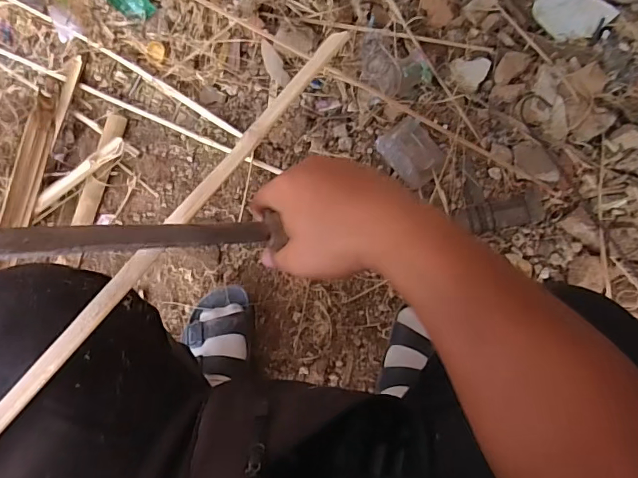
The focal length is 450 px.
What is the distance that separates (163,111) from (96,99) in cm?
13.7

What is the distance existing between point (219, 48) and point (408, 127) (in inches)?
15.96

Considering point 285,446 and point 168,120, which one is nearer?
point 285,446

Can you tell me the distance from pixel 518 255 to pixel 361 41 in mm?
506

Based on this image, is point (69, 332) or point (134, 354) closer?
point (69, 332)

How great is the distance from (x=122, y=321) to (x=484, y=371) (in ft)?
0.922

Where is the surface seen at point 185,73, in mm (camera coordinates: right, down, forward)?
(-259, -324, 874)

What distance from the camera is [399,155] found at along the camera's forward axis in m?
0.805

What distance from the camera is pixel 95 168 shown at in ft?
2.682

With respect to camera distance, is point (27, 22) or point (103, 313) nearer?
point (103, 313)

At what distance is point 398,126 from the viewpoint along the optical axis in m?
0.839

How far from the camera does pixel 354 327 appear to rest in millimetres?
770

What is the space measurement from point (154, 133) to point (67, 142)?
0.168 m

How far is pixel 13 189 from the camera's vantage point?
0.778m

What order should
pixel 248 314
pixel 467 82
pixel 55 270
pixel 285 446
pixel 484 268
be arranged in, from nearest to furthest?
pixel 484 268 < pixel 285 446 < pixel 55 270 < pixel 248 314 < pixel 467 82

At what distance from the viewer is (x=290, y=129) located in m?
0.846

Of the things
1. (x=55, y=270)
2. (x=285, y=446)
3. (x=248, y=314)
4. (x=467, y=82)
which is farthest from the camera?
(x=467, y=82)

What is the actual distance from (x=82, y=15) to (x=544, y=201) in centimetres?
94.1

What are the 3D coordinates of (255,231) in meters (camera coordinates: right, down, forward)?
(-0.045, -0.005, 0.325)

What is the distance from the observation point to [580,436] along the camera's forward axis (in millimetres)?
245

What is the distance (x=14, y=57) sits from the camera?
2.938 ft

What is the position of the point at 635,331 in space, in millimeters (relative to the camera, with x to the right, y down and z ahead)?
(249, 73, 354)

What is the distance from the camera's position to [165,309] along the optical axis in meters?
0.764
